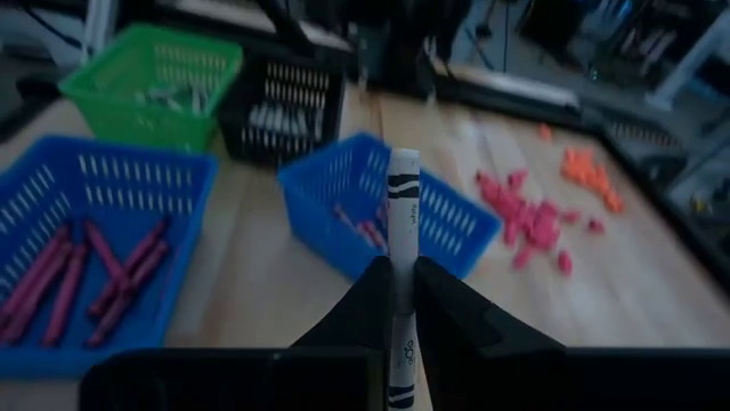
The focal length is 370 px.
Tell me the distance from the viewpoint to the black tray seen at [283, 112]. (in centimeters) 43.4 centimeters.
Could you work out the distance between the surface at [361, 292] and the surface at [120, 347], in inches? 7.9 inches.
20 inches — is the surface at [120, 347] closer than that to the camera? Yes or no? Yes.
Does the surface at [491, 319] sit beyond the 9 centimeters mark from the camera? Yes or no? No.
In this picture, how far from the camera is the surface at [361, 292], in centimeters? 8.0 centimeters.
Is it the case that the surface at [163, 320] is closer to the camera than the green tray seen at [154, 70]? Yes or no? Yes.
